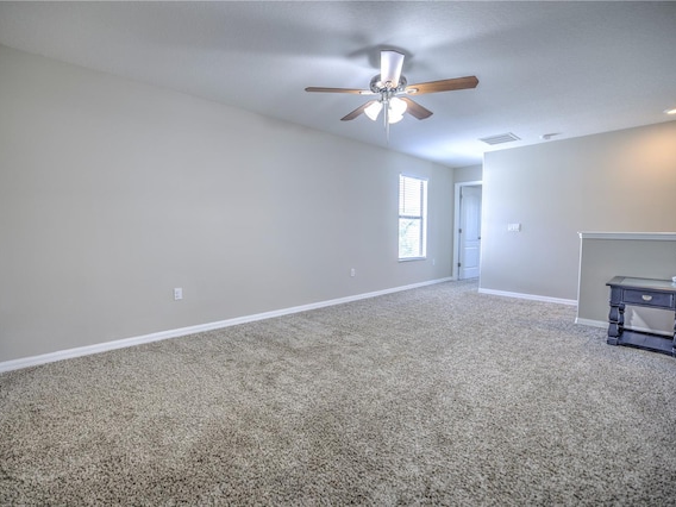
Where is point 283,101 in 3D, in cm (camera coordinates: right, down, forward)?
(-58, -163, 361)

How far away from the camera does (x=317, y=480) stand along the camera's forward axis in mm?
1455

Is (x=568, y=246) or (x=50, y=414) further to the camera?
(x=568, y=246)

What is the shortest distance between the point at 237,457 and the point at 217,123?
10.6 ft

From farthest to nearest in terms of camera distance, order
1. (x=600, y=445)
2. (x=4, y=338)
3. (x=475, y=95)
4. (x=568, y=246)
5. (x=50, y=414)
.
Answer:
(x=568, y=246) > (x=475, y=95) > (x=4, y=338) > (x=50, y=414) > (x=600, y=445)

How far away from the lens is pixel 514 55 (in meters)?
2.62

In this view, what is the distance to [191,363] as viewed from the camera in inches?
108

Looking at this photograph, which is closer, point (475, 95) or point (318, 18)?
point (318, 18)

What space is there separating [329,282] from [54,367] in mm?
3085

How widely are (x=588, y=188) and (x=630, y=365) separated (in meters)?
3.04

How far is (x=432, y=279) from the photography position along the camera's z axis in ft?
22.3

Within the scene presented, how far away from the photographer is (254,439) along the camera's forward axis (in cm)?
174

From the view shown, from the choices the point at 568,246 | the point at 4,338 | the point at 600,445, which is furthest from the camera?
the point at 568,246

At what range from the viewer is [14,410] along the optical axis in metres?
2.03

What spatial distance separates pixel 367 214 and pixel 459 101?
7.31ft

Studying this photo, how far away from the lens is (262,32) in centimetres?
235

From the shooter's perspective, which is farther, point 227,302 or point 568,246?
point 568,246

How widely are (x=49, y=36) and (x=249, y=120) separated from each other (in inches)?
71.4

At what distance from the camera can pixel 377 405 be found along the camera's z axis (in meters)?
2.08

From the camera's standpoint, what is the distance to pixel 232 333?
139 inches

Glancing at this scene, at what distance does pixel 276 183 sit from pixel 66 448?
3.17m

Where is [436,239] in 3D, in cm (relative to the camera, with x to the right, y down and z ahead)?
(198, -28, 678)

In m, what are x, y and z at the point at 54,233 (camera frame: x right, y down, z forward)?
(-2.32, -0.16, 2.76)
